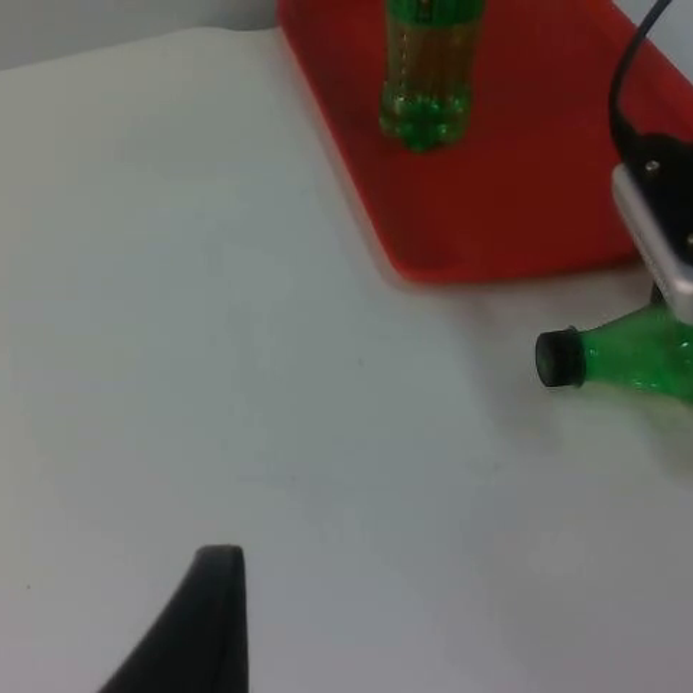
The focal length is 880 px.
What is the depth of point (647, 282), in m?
0.54
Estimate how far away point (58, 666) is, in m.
0.40
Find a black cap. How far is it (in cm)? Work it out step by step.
Position in the image: (559, 350)
Edge pixels: (560, 331), (560, 386)
Apparent size = 386 − 331 = 55 px
True size ≈ 2.8 cm
Distance = focal length × true size ÷ apparent size = 880 × 2.8 ÷ 55 = 44.8 cm
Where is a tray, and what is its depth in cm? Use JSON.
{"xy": [511, 202], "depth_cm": 58.1}
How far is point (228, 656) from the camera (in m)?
0.09
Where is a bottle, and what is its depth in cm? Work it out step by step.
Position in the image: (430, 32)
Edge pixels: (387, 72), (469, 76)
Apparent size = √((469 − 387)² + (76 − 72)²) = 82 px
True size ≈ 5.4 cm
Distance = focal length × true size ÷ apparent size = 880 × 5.4 ÷ 82 = 58.0 cm
